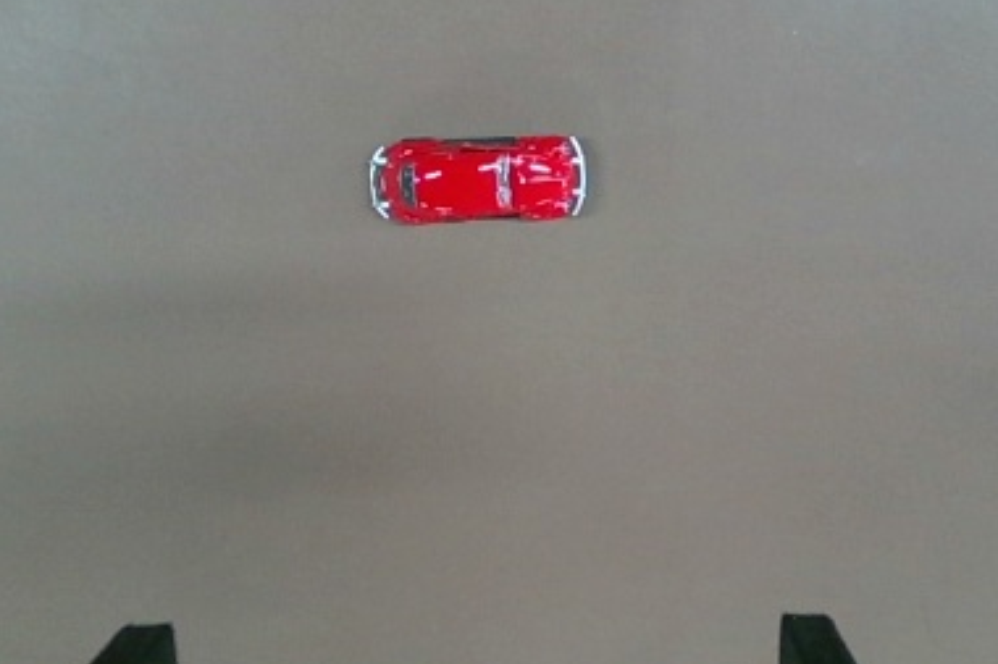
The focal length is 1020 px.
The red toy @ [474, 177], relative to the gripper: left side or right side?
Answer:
I'm going with left.
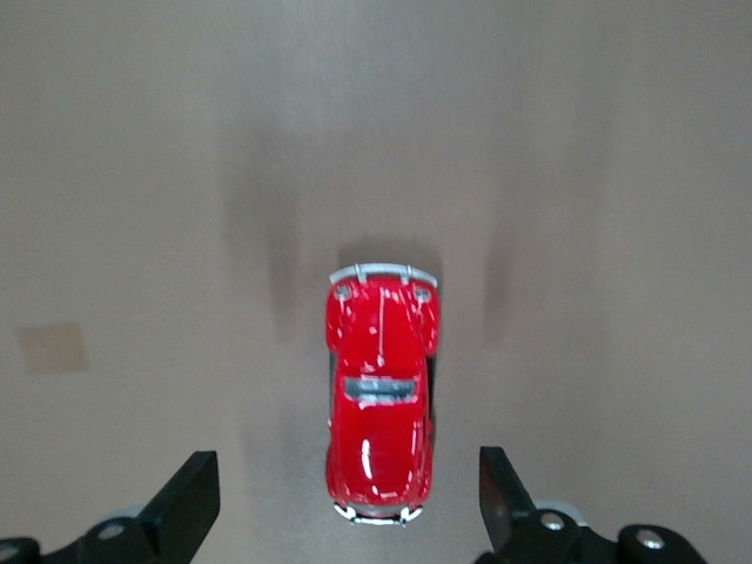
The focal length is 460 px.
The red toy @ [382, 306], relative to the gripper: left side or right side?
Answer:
I'm going with right.
